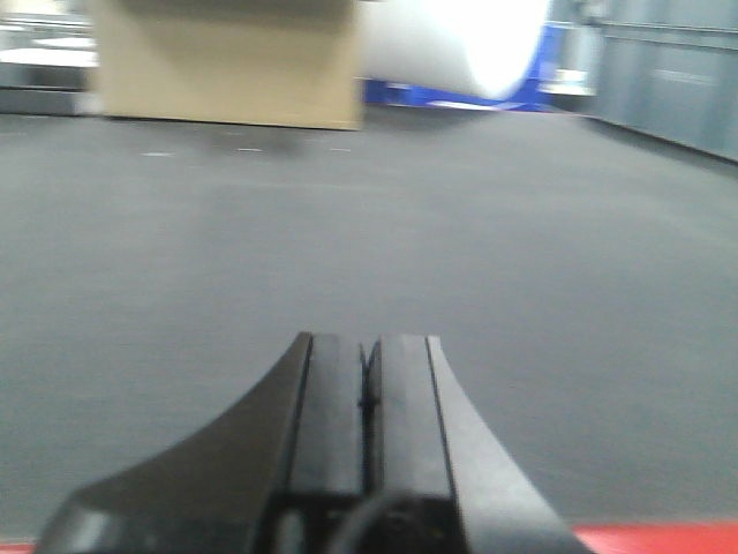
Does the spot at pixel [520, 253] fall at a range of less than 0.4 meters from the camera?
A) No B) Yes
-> A
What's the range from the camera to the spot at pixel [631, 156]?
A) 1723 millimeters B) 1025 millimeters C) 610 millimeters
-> B
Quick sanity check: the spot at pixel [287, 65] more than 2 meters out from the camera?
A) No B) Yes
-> A
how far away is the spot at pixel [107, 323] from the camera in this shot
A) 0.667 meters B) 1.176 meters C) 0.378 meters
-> C
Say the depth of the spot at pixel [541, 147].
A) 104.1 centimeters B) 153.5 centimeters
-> A
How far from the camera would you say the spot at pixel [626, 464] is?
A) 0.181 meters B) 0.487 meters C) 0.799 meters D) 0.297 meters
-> D
